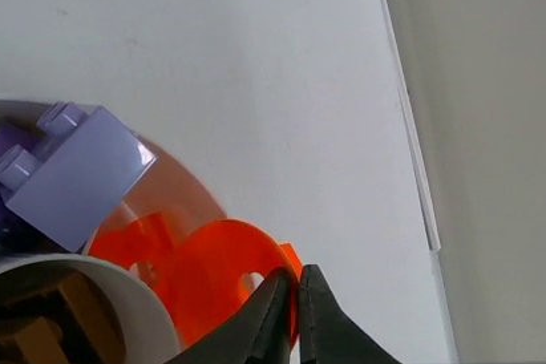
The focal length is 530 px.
fingertips to the orange round lego at (208, 278) - 33 mm
